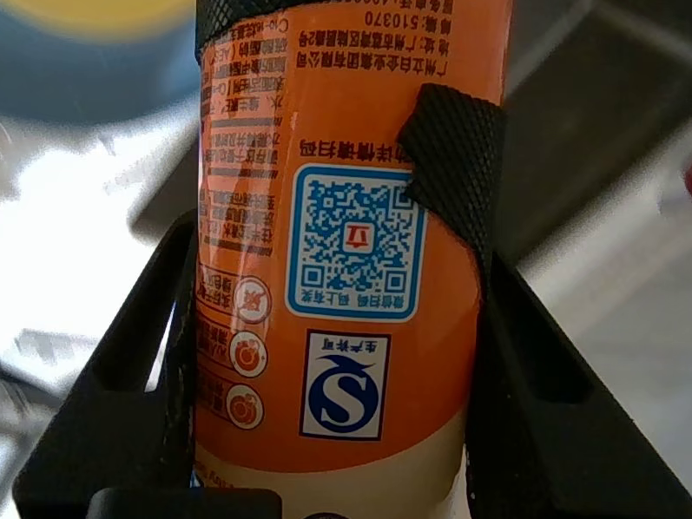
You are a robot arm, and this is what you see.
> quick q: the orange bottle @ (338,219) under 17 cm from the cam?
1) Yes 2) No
1) Yes
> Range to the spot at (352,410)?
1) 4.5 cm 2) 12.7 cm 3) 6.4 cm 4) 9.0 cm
4) 9.0 cm
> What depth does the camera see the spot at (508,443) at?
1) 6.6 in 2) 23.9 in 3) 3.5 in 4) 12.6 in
3) 3.5 in
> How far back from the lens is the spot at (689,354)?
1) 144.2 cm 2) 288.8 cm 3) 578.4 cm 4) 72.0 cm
4) 72.0 cm
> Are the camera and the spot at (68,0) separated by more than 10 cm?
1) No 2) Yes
2) Yes
